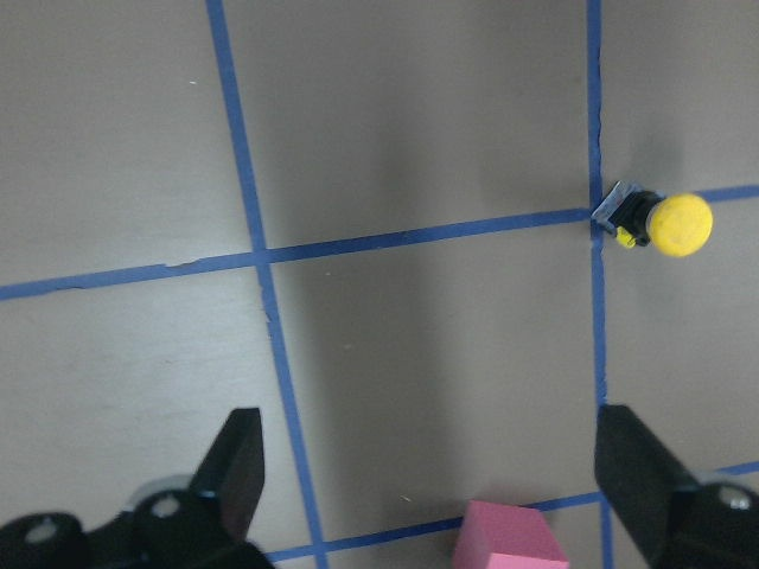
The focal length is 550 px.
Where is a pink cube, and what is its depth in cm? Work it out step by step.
Location: (502, 536)
Edges: (460, 534), (552, 534)
Apparent span = 552 - 460 = 92 px
True span ≈ 6.7 cm
Distance = focal length × true span / apparent span = 550 × 6.7 / 92 = 40.1 cm
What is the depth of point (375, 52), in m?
0.336
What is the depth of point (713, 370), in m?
0.427
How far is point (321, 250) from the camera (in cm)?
36.3
